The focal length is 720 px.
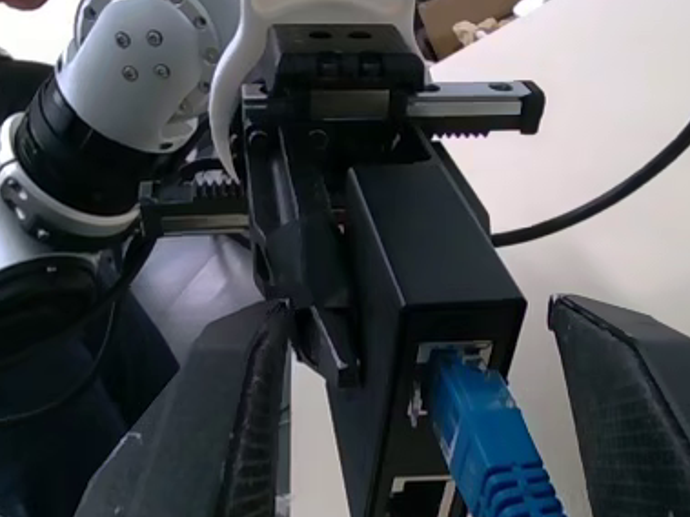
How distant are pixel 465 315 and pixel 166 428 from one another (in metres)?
0.048

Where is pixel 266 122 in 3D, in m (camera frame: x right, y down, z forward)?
(-0.016, -0.029, 0.151)

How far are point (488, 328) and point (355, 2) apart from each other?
92 mm

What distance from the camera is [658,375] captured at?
72 millimetres

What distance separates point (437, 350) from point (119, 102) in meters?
0.173

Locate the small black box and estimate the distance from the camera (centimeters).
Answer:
(434, 317), 10.0 centimeters

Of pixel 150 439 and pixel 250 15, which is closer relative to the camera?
pixel 150 439

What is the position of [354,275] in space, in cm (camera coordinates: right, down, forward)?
(0.2, 0.3, 12.1)

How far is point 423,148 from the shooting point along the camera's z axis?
5.94 inches

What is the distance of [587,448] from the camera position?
0.087 metres

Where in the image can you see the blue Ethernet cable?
[503, 497]

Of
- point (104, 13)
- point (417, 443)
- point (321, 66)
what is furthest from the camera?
point (104, 13)

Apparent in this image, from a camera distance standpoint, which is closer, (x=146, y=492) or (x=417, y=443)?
(x=146, y=492)

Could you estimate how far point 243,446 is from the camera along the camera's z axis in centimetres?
6.6

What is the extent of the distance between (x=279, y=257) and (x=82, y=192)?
16.5 cm

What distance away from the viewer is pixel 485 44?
2.011 ft

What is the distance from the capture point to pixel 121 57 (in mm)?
228

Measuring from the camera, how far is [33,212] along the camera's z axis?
0.272m

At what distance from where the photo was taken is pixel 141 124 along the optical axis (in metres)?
0.244
